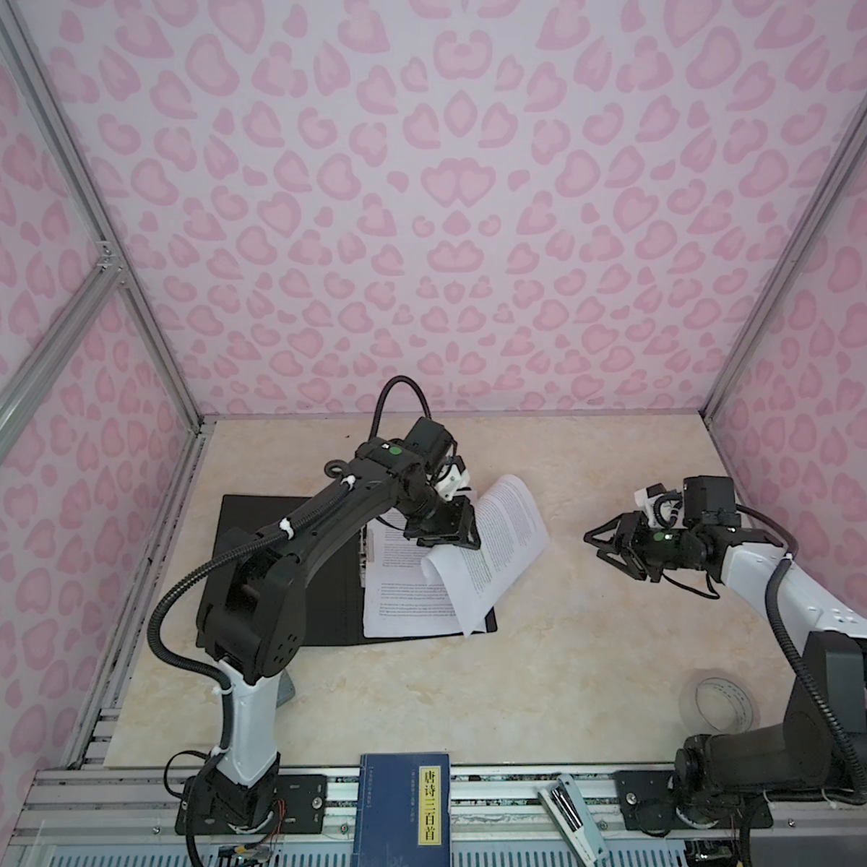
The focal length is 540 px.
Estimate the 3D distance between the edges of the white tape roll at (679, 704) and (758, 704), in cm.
11.6
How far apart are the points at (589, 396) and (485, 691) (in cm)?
69.5
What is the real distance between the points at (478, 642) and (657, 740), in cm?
29.8
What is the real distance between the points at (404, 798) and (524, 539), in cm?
43.9
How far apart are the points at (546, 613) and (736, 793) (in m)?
0.358
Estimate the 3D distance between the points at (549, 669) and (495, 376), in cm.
61.0
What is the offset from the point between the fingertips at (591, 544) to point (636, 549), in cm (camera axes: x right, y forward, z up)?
3.5, -10.0, 0.8
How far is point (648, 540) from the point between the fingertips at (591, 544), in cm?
11.3
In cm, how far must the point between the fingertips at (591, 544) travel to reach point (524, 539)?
12.0
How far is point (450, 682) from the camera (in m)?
0.862
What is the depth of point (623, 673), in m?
0.875
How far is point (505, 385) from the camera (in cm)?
120.9
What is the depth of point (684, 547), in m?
0.742
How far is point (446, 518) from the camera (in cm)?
78.4
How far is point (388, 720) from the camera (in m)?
0.822
